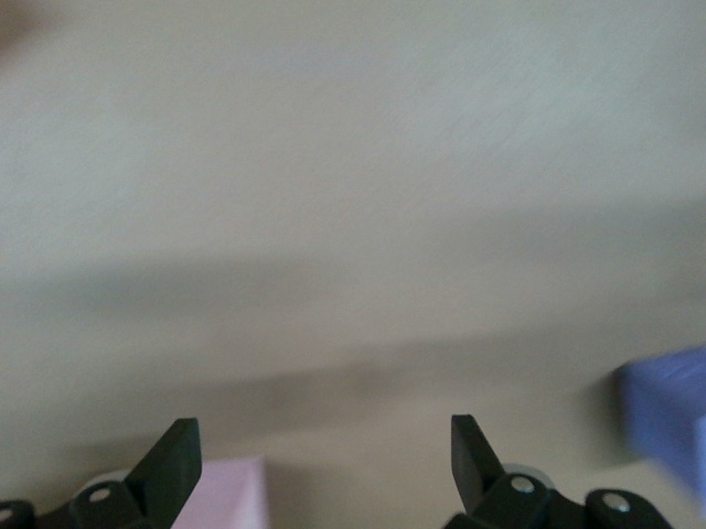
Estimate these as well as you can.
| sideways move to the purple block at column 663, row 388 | Right by 18 cm. |
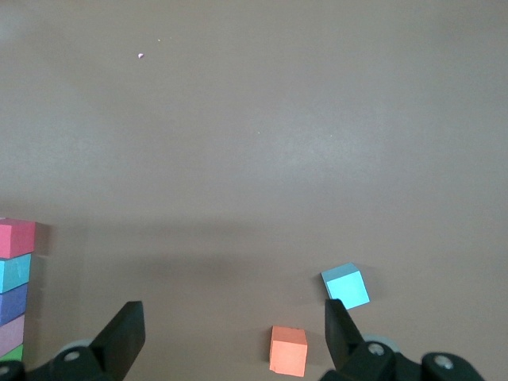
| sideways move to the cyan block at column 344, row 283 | Right by 17 cm. |
